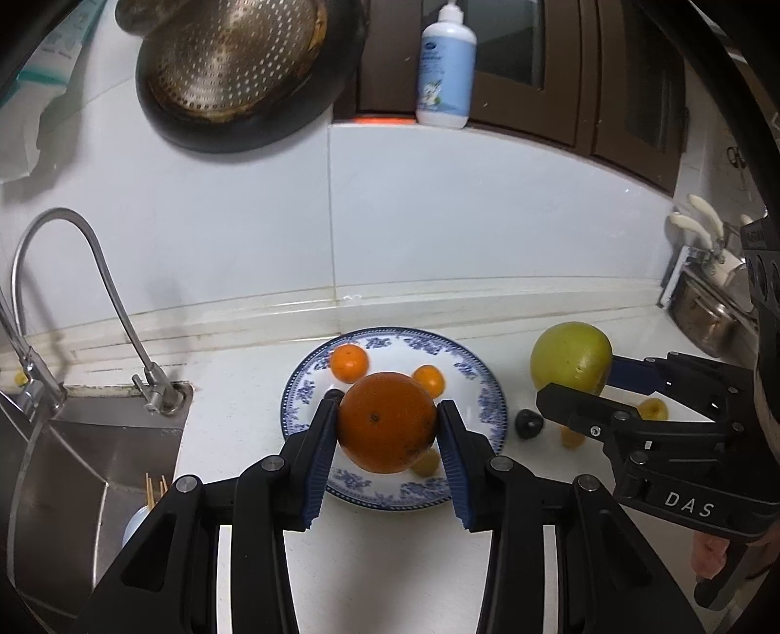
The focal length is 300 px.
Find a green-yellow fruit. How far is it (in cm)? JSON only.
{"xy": [573, 353], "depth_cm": 12.6}
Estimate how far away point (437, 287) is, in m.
0.38
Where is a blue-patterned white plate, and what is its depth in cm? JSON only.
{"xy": [394, 348], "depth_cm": 35.0}
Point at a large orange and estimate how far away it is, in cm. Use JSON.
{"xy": [385, 427], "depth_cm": 10.2}
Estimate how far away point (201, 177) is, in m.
0.23
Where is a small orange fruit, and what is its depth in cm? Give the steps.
Pixel: (347, 360)
Endpoints: (333, 373), (365, 352)
Span in the image = √((365 − 333)² + (373 − 352)²) = 38 px
Real span ≈ 3.9 cm
Depth = focal length × real span ÷ span in the image = 300 × 3.9 ÷ 38 = 30.8 cm
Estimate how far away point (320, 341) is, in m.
0.37
